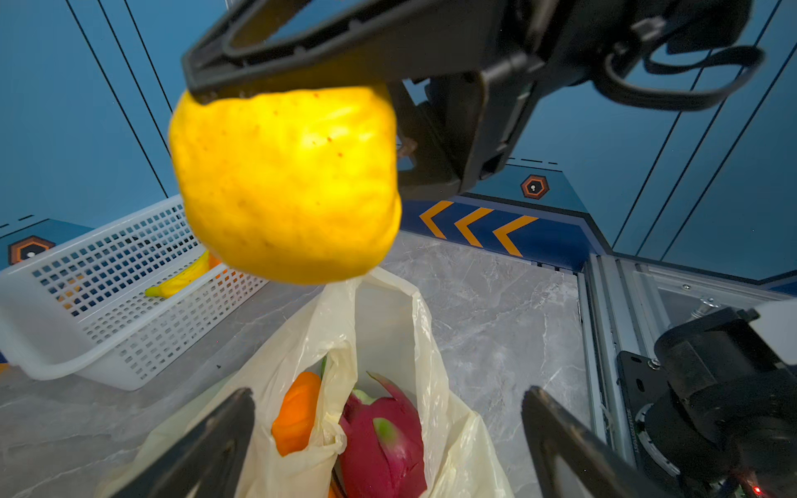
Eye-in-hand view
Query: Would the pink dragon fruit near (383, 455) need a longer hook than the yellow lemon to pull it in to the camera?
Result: yes
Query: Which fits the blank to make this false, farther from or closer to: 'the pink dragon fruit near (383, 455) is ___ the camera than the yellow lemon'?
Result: closer to
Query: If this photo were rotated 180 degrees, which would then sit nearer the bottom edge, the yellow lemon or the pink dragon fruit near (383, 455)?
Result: the yellow lemon
